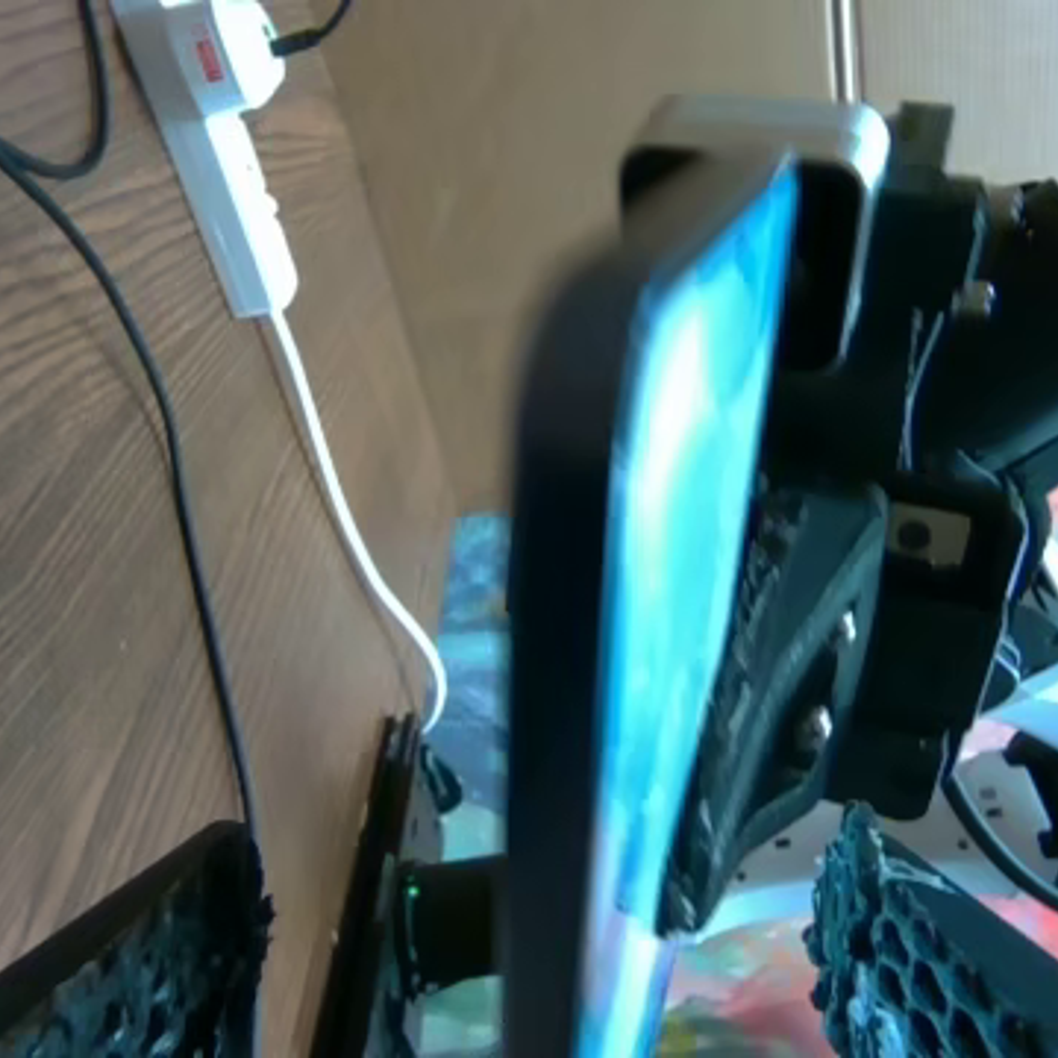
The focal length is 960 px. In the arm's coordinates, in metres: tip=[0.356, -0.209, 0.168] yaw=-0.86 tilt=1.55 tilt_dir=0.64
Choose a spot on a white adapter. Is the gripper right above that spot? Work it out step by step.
White adapter: pixel (213, 72)
Spot straight below the gripper: left of the image
Gap right in the image ≈ -0.075 m (as if seen from straight overhead; perspective puts the point's pixel right of the landing spot)
Gap up in the image ≈ 0.413 m
Image right, in the arm's axes = (cos(yaw), sin(yaw)) = (cos(-0.86), sin(-0.86)) = (0.652, -0.758)
Image up, in the arm's axes = (-sin(yaw), cos(yaw)) = (0.758, 0.652)
Move = gap right * image right + gap up * image up = -0.075 * (0.652, -0.758) + 0.413 * (0.758, 0.652) = (0.264, 0.326) m
Goal = tip + move = (0.356, -0.209) + (0.264, 0.326) = (0.620, 0.117) m
Distance to move = sqrt(0.264^2 + 0.326^2) = 0.419 m
Lined up (within 0.02 m)? 0.419 >= 0.02, so no
